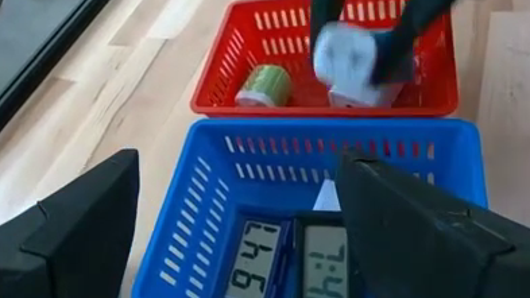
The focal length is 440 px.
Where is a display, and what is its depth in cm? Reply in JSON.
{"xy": [258, 244], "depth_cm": 25.1}
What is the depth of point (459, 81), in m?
0.29
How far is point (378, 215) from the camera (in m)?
0.09
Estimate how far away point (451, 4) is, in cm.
21.8
